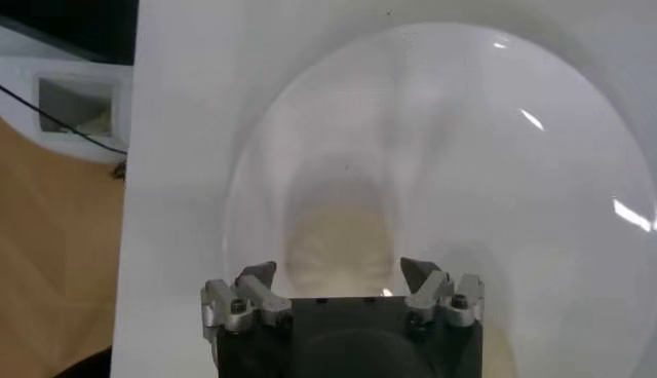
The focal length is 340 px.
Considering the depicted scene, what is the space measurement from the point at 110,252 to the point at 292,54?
3.318 feet

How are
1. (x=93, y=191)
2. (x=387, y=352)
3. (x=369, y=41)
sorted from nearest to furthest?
(x=387, y=352)
(x=369, y=41)
(x=93, y=191)

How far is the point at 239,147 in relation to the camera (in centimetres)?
27.0

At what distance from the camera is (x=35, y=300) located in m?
1.012

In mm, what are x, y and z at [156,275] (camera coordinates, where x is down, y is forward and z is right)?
(64, 267, -138)

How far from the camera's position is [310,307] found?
158 millimetres

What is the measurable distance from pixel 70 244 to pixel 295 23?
1097 mm

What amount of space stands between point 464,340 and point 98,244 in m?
1.157

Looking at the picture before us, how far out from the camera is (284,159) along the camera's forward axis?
0.838 feet

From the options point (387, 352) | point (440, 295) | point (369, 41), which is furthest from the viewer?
point (369, 41)

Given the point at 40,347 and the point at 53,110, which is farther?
the point at 40,347

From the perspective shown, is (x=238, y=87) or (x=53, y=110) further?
(x=53, y=110)

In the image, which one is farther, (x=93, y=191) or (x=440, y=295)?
(x=93, y=191)

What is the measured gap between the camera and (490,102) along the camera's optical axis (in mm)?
261

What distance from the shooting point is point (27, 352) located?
3.320 ft

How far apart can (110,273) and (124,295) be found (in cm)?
91.1

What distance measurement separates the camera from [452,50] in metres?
0.252

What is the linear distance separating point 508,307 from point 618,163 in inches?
5.36

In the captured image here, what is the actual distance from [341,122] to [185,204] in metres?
0.139

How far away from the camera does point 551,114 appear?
0.846 ft

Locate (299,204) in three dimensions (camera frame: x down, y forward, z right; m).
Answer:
(0.008, 0.262, -0.024)

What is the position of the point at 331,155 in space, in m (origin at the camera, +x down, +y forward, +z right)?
(-0.030, 0.262, 0.000)

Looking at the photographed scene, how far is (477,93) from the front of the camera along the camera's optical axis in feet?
0.855
